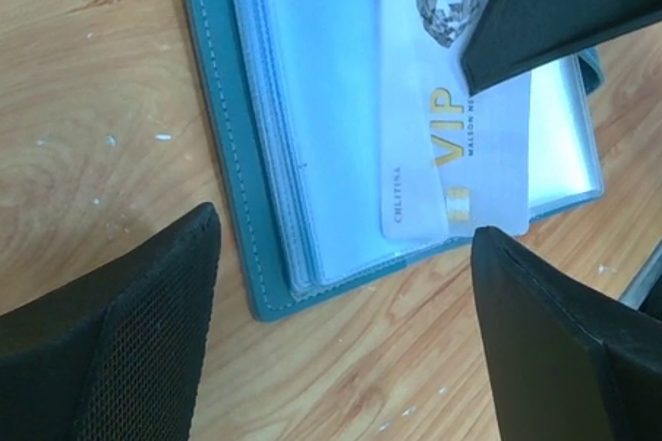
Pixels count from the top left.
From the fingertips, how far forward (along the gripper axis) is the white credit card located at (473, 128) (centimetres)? 6.6
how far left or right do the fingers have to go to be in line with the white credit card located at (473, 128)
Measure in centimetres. 4.2 right
